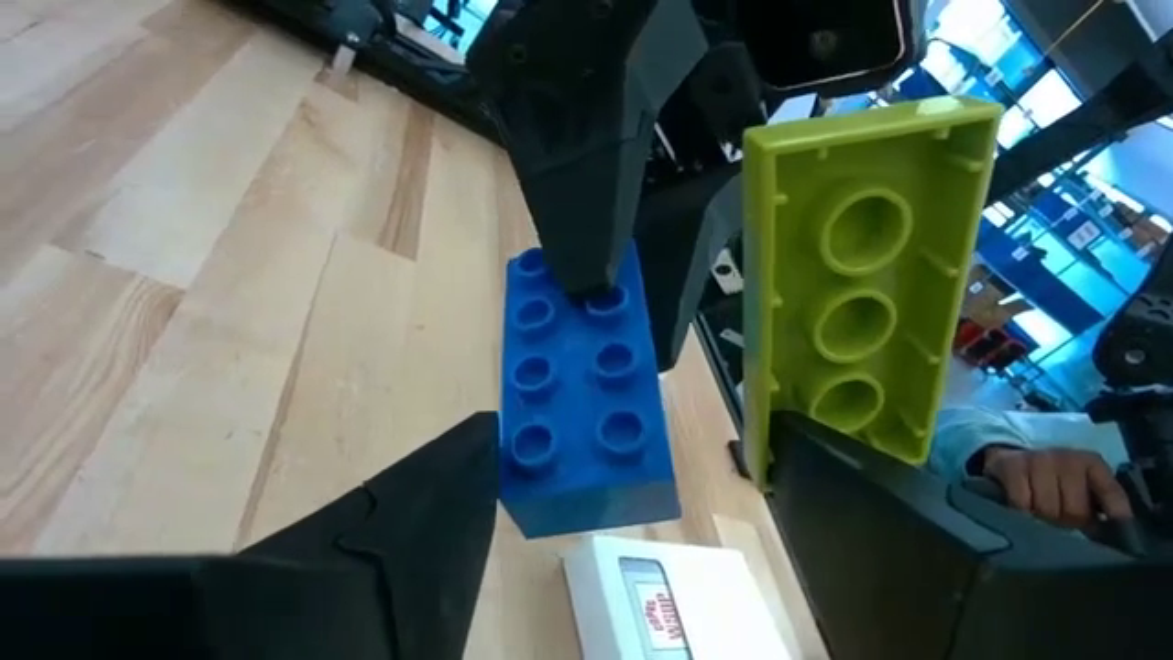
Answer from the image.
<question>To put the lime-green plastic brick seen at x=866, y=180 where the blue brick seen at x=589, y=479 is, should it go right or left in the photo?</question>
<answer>Left.</answer>
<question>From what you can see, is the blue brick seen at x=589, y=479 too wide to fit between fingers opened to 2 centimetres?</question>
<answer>Yep.</answer>
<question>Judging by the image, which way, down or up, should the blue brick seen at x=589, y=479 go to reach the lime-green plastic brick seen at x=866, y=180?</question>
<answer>Up.</answer>
